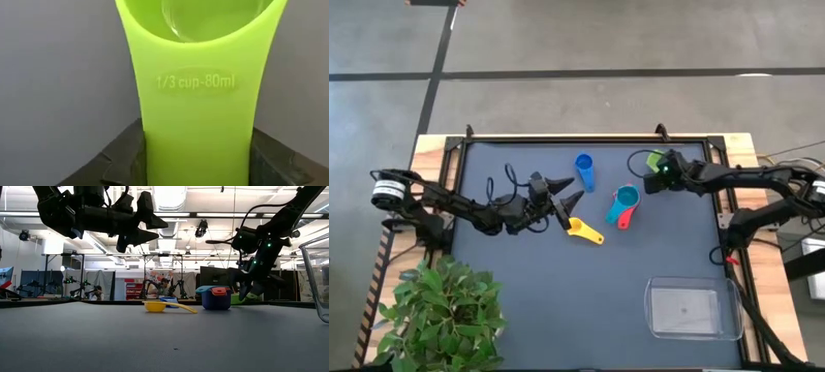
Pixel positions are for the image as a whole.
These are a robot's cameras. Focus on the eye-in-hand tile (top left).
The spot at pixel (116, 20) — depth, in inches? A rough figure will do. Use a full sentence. The estimated depth of the spot at pixel (116, 20) from the camera is 6 in.
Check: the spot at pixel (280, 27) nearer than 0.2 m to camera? yes
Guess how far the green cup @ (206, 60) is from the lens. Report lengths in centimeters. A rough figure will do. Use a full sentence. Measured from the camera, the green cup @ (206, 60) is 8 cm away.
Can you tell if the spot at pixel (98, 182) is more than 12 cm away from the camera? no
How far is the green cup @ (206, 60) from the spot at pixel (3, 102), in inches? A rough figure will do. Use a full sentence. The Euclidean distance from the green cup @ (206, 60) to the spot at pixel (3, 102) measures 5 in.
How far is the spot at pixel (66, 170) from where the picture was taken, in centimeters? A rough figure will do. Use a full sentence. The distance between the lens and the spot at pixel (66, 170) is 14 cm.
